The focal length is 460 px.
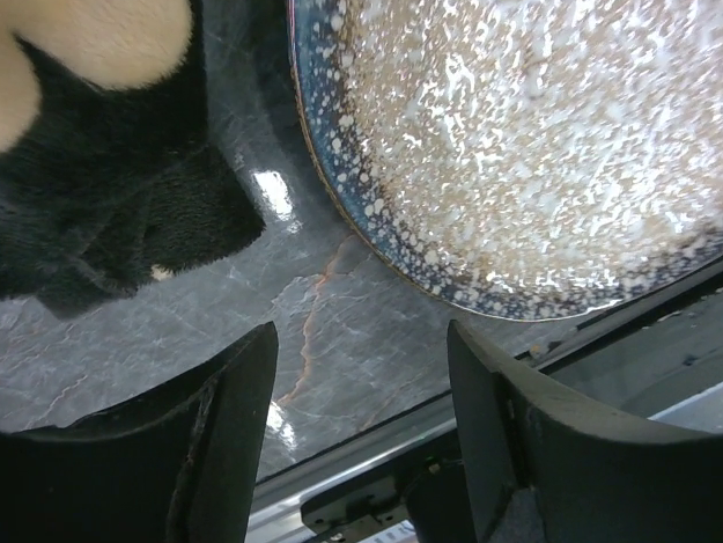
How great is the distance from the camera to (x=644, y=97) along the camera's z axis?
18.9 cm

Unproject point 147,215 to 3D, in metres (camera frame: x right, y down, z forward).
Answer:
(-0.075, -0.019, 0.159)

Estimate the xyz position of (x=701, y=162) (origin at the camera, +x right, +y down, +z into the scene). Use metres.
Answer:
(0.165, -0.053, 0.216)

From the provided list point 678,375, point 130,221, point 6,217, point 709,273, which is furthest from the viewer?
point 678,375

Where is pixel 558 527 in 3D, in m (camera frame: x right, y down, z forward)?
(0.029, 0.038, 0.066)

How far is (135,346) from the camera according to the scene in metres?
0.209

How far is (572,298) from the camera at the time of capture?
236mm

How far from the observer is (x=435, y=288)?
20.7 cm

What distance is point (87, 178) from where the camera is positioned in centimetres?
12.6

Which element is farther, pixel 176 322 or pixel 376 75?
pixel 176 322

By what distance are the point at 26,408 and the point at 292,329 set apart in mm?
130

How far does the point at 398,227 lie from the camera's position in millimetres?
190

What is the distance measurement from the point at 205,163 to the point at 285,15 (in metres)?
0.057

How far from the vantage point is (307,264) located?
0.677 ft

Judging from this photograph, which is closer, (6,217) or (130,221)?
(6,217)

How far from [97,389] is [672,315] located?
1.143 feet

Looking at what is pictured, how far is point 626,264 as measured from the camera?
0.237 meters

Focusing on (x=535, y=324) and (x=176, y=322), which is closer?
(x=176, y=322)

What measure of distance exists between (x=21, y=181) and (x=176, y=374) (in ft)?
0.419

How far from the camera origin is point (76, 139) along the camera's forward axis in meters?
0.117

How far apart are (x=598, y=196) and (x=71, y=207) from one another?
0.214 meters

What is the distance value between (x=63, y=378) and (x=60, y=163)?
132mm

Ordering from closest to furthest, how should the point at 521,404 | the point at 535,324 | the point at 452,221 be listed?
the point at 521,404 < the point at 452,221 < the point at 535,324
